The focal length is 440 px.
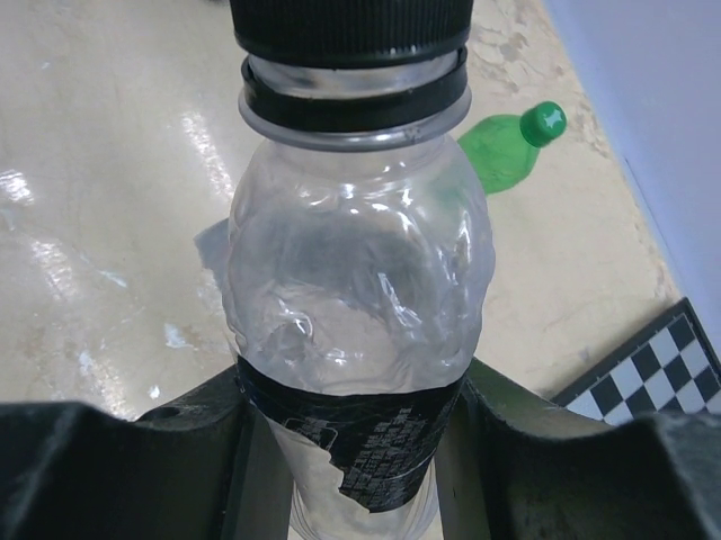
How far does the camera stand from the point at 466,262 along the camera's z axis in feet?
0.22

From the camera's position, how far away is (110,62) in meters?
0.39

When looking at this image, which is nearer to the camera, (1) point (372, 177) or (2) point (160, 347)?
(1) point (372, 177)

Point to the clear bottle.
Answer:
(355, 280)

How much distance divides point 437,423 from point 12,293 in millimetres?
397

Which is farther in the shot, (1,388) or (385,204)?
(1,388)

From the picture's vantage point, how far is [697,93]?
490 mm

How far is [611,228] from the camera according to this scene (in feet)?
1.80

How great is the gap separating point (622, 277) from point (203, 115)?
0.51 m

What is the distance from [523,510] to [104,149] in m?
0.43

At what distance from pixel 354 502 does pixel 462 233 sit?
0.199ft

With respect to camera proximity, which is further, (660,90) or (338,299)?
(660,90)

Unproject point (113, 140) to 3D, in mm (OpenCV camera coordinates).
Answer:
(-225, -120, 385)

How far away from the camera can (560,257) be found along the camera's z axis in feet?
1.70

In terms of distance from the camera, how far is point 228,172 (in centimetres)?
41.1

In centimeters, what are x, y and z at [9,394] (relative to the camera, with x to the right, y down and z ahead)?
(-27.7, 9.1, 33.8)

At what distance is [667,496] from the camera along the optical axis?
0.119ft

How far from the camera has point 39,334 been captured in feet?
1.14

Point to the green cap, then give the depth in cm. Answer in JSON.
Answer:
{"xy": [548, 122], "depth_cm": 33.3}
